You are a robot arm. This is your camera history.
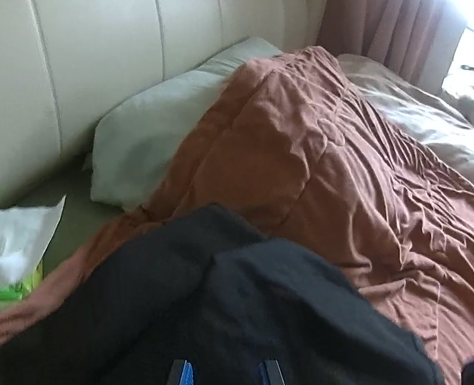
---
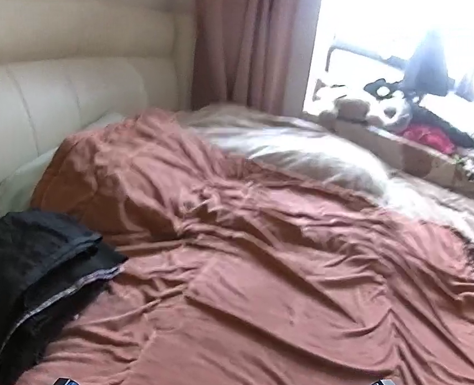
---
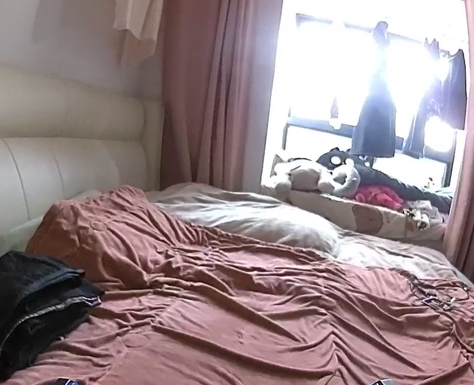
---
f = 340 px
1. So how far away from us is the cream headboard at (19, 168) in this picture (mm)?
929 millimetres.
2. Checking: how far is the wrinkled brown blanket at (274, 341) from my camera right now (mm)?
662 millimetres.
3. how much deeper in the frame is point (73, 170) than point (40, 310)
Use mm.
778 millimetres.
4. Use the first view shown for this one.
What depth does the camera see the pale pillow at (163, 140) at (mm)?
414 millimetres.
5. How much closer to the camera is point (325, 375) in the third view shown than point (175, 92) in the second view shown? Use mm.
1131 millimetres.
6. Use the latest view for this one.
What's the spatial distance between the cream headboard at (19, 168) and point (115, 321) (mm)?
636 millimetres.
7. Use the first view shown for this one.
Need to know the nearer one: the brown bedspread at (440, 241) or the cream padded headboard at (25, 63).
The cream padded headboard.
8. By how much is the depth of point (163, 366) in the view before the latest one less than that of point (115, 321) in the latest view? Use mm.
229 millimetres.
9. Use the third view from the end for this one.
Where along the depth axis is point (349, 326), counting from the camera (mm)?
168 millimetres.
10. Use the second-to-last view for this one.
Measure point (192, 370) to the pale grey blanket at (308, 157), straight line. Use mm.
953 millimetres.
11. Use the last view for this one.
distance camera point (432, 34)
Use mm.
2065 millimetres.
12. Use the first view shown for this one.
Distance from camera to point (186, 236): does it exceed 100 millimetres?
Yes.
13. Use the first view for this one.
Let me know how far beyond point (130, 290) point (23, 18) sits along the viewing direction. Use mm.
89 millimetres.
